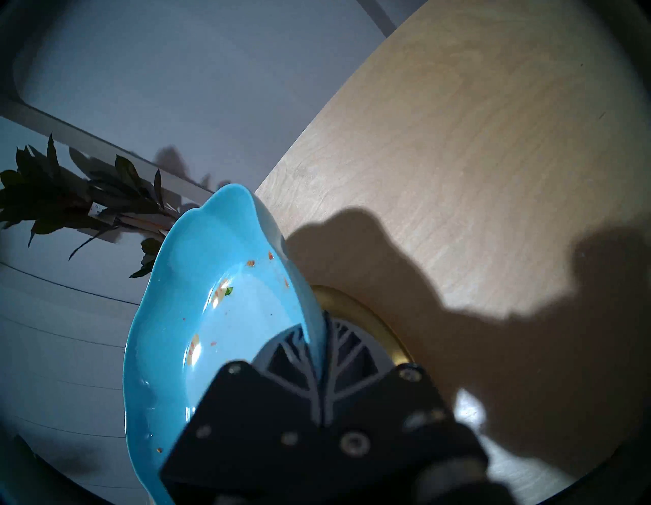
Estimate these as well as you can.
Q1. What is the distance between point (388, 230) and point (161, 337), measured point to point (cm)?
A1. 20.6cm.

Q2. What's the depth to point (388, 230) (cm)?
A2. 19.1cm.

Q3. What's the camera's distance to point (247, 321) (cm)?
A3. 16.8cm.

Q4. At what distance from the camera does point (442, 279) appear (cm)?
A4. 15.2cm.

Q5. How far away does point (161, 337) sit from the point where this was shot (cm)?
A5. 19.3cm.

Q6. Tell me the distance from the viewpoint to point (245, 290). Answer in cm.
A6. 17.8cm.

